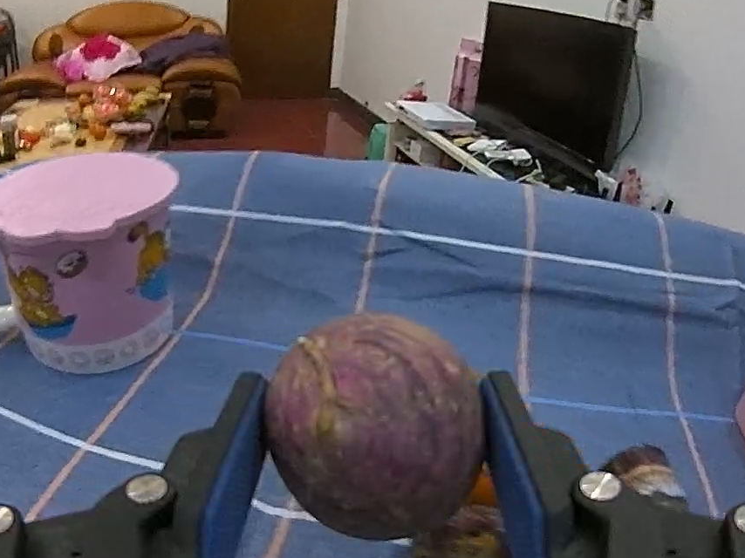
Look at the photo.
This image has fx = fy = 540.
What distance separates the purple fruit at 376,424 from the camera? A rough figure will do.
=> Approximately 9 centimetres.
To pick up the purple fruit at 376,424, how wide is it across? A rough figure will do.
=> Approximately 4 centimetres.
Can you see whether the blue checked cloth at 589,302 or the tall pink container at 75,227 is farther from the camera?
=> The blue checked cloth.
